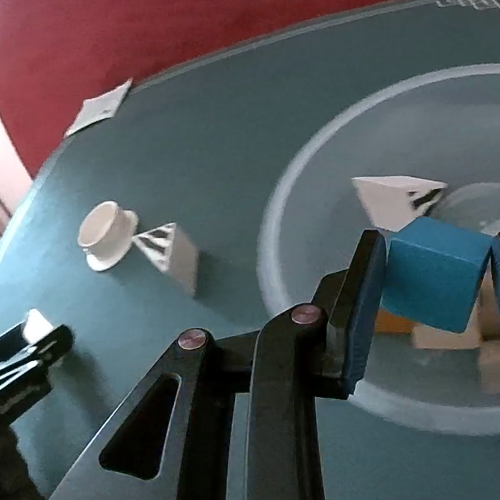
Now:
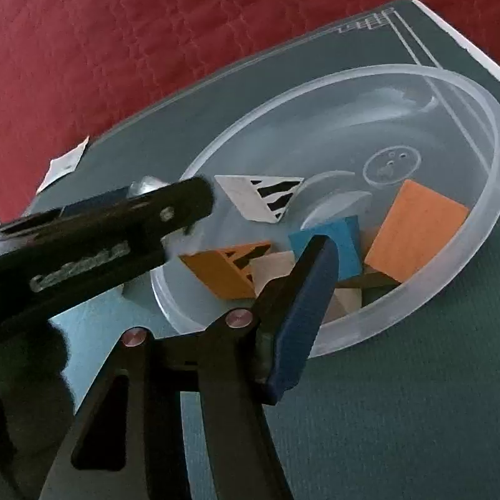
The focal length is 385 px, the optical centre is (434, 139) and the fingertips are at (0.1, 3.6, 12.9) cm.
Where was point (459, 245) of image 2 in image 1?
out of view
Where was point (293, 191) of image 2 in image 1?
[437, 200]
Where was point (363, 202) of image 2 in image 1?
out of view
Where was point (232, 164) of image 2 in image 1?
[359, 154]
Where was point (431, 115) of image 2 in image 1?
out of view
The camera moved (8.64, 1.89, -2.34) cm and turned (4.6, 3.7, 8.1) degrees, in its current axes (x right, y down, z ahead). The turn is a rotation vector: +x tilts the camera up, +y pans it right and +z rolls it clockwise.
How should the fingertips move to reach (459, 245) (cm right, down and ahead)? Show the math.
Match in image 1: out of view, so can't triangulate
Estimated depth ≈ 13.9 cm
Right of the camera = (x − centre x) × depth ÷ focal length = (459 − 434) × 13.9 ÷ 385 = 0.9 cm
Down from the camera = (y − centre y) × depth ÷ focal length = (245 − 139) × 13.9 ÷ 385 = 3.8 cm
Offset = (right, down, depth) − fingertips = (0.9, 3.8, 13.9) − (0.1, 3.6, 12.9) = (0.8, 0.2, 1.0) cm
Would closing now pinch that exact spot? maybe
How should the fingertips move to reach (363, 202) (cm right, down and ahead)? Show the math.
Match in image 1: out of view, so can't triangulate
Estimated depth ≈ 21.9 cm
Right of the camera = (x − centre x) × depth ÷ focal length = (363 − 434) × 21.9 ÷ 385 = -4.0 cm
Down from the camera = (y − centre y) × depth ÷ focal length = (202 − 139) × 21.9 ÷ 385 = 3.6 cm
Offset = (right, down, depth) − fingertips = (-4.0, 3.6, 21.9) − (0.1, 3.6, 12.9) = (-4.1, 0.0, 9.0) cm
Would closing now pinch that exact spot? no
